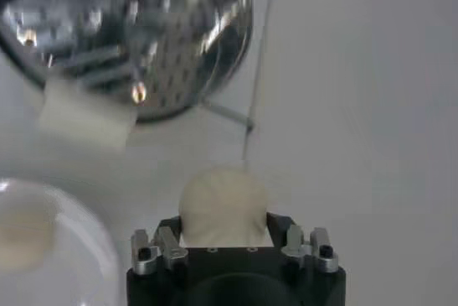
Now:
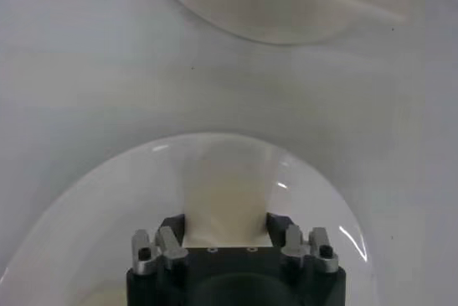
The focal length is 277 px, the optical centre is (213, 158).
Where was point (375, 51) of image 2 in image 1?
[158, 151]
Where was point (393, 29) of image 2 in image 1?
[173, 141]
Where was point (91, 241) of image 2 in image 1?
out of view
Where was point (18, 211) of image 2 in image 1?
out of view
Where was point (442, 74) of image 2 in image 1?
[200, 172]
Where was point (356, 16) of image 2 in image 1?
[150, 130]
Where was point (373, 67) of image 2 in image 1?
[155, 160]
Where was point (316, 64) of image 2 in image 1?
[116, 152]
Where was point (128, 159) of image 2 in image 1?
out of view
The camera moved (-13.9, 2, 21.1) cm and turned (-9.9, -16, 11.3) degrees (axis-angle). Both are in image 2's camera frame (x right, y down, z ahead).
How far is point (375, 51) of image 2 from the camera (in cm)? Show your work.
Match in image 1: (158, 151)
Lens distortion: small
Without the rotation = (158, 151) rotated by (9.9, 16, -11.3) degrees = (230, 106)
Parallax in x = 230 - 375 = -145 px
Pixels from centre = 230 - 213 = 17 px
Depth = (focal length × move right - pixels from centre × move ahead) / parallax = (277 × (-13.9) - 17 × 21.1) / (-145) = (-3850.3 - 358.7) / (-145) = -4209 / (-145) = 29.0 cm
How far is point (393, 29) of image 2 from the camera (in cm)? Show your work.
Match in image 1: (173, 141)
Lens distortion: small
Without the rotation = (173, 141) rotated by (9.9, 16, -11.3) degrees = (243, 93)
Parallax in x = 243 - 393 = -150 px
Pixels from centre = 243 - 213 = 30 px
Depth = (focal length × move right - pixels from centre × move ahead) / parallax = (277 × (-13.9) - 30 × 21.1) / (-150) = (-3850.3 - 633) / (-150) = -4483.3 / (-150) = 29.9 cm
